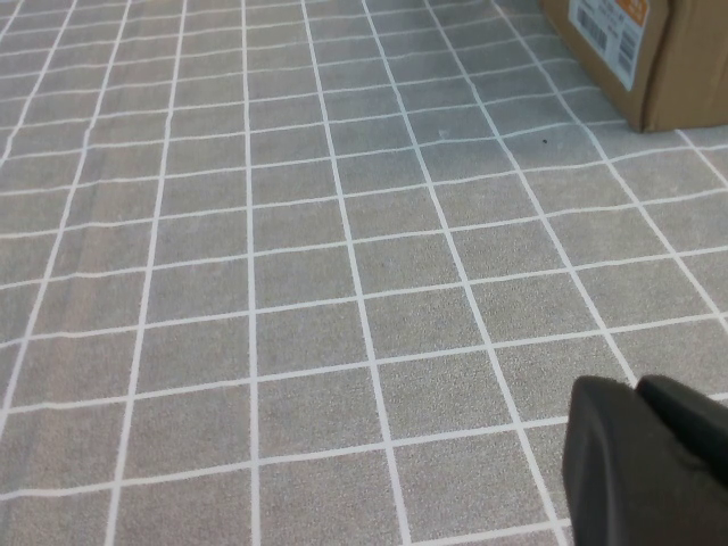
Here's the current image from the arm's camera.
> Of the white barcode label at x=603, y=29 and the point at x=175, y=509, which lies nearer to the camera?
the point at x=175, y=509
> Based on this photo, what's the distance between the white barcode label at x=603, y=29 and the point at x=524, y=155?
10.1 cm
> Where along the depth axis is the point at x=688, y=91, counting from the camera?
37.1 cm
